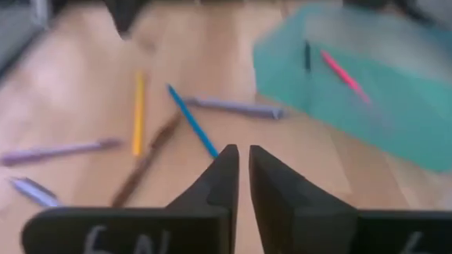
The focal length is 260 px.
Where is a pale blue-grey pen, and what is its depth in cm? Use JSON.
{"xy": [265, 111], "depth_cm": 32.3}
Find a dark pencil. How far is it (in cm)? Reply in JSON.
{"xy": [166, 130], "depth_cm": 31.6}
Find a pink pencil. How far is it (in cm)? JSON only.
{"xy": [330, 60], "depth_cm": 40.1}
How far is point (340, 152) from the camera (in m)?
0.286
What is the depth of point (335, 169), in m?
0.272
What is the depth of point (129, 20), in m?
0.265
